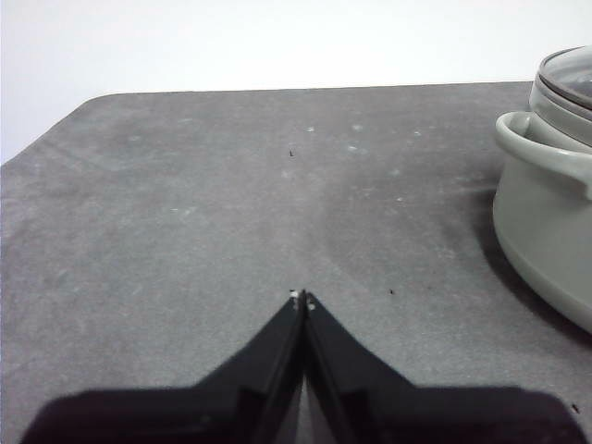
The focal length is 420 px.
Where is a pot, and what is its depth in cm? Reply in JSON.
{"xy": [546, 213], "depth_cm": 25.6}
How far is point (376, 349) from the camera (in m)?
0.268
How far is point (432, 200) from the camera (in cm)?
42.0
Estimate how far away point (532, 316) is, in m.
0.286
